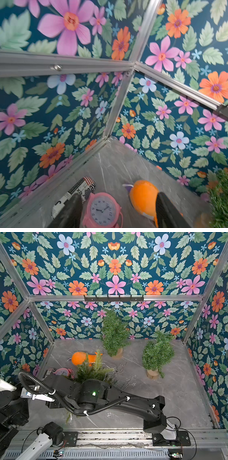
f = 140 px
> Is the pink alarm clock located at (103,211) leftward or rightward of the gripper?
left
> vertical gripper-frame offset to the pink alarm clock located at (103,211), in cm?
34.4 down
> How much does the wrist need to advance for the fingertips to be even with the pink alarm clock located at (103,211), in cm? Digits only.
20.2
